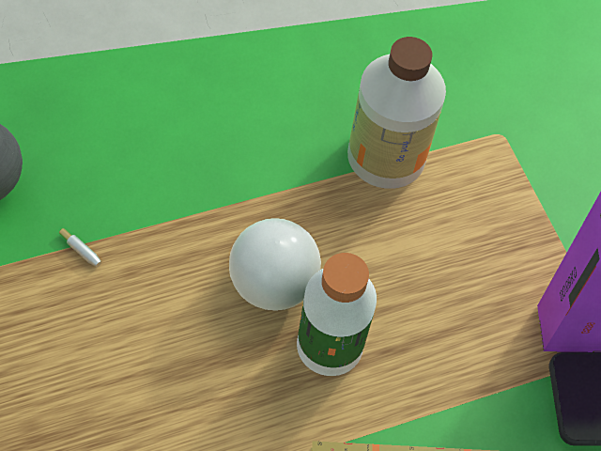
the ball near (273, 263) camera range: 80.6 centimetres.
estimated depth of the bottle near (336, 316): 76.2 centimetres.
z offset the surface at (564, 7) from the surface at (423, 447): 23.3 centimetres.
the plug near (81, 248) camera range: 86.3 centimetres.
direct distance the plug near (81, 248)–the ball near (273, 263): 15.6 centimetres.
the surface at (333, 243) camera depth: 89.0 centimetres.
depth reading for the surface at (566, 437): 81.6 centimetres.
